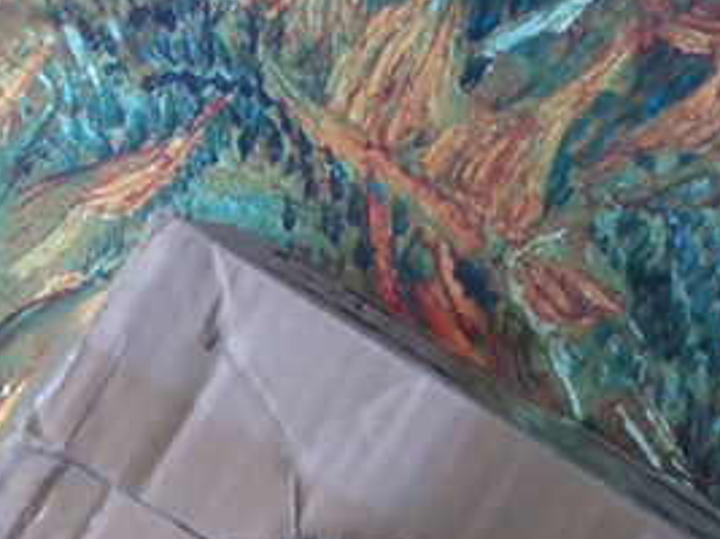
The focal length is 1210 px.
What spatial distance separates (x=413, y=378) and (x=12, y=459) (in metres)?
0.089

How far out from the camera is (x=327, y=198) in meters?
0.403

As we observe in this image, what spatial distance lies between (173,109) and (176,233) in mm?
152

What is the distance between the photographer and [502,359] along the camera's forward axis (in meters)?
0.404

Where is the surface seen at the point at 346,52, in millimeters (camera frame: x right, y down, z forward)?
(-4, -72, 401)

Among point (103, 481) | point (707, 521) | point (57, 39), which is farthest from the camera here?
point (57, 39)

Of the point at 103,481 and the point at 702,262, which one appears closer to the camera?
the point at 103,481

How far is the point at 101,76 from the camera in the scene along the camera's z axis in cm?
40.1

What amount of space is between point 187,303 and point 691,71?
0.712 feet

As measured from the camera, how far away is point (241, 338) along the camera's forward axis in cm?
25.7

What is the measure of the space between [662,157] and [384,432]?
7.25 inches

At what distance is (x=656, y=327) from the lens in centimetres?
40.5

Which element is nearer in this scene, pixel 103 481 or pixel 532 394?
pixel 103 481

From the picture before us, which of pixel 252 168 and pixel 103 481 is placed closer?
pixel 103 481

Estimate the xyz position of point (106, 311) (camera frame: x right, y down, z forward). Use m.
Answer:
(-0.054, 0.009, 0.260)

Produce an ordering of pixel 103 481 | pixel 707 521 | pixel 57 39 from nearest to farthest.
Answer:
pixel 103 481 < pixel 707 521 < pixel 57 39

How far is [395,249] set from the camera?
15.88 inches

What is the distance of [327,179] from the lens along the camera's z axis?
0.403m

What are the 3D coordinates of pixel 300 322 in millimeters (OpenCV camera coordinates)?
(-13, 11, 258)

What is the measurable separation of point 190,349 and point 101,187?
16.0cm

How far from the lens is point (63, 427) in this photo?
0.260 meters

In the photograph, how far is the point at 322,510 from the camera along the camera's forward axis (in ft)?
0.854

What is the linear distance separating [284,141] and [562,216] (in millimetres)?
95
